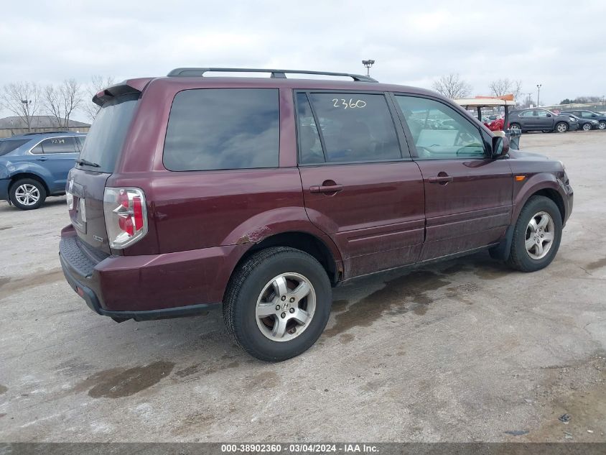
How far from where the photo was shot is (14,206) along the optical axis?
1158 centimetres

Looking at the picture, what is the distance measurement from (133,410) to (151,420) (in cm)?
17

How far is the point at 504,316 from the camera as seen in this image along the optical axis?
3.80 meters

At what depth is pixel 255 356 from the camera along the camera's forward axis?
3145 mm

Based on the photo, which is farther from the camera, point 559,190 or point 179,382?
point 559,190

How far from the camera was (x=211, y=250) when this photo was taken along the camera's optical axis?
2.87m

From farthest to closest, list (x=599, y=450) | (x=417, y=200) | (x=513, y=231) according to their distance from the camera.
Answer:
(x=513, y=231) → (x=417, y=200) → (x=599, y=450)

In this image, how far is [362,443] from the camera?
2.39m

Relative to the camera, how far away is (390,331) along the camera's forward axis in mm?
3630

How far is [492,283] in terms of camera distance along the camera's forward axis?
4561 millimetres

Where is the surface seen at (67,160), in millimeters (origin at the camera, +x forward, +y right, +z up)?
(10840, -5446, 1542)

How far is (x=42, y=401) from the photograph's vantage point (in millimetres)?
2909

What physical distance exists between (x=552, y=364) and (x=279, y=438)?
185 centimetres

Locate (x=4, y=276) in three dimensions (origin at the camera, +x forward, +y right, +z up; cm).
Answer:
(552, -351, -57)

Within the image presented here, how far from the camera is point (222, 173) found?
2.92 metres

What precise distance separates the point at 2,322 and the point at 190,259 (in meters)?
2.51

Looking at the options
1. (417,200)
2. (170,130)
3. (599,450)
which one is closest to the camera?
(599,450)

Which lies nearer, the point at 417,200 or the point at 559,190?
the point at 417,200

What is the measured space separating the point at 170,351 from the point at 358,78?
2617mm

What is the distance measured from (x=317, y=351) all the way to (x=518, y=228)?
247 centimetres

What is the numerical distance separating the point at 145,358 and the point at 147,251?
42.9 inches

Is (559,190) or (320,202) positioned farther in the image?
(559,190)

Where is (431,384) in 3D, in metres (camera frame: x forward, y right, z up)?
(2.89, 0.79, -0.96)
